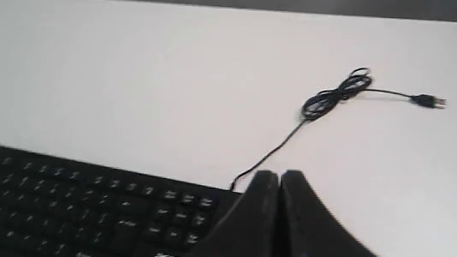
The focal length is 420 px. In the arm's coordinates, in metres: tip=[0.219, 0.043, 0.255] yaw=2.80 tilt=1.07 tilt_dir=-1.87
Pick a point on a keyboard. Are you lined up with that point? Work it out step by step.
Keyboard: at (88, 230)
Spot straight below the gripper: below the picture
Error right in the picture: about -0.188 m
Error up in the picture: about 0.118 m
Picture right, in the arm's axes = (cos(yaw), sin(yaw)) = (cos(2.80), sin(2.80)) = (-0.942, 0.335)
Picture up, in the arm's axes = (-sin(yaw), cos(yaw)) = (-0.335, -0.942)
Move = error right * picture right + error up * picture up = -0.188 * (-0.942, 0.335) + 0.118 * (-0.335, -0.942) = (0.138, -0.174) m
New position = tip + move = (0.219, 0.043) + (0.138, -0.174) = (0.357, -0.131) m
Length of the move = sqrt(0.138^2 + (-0.174)^2) = 0.222 m
Lined up (within 0.02 m)? 0.222 >= 0.02, so no
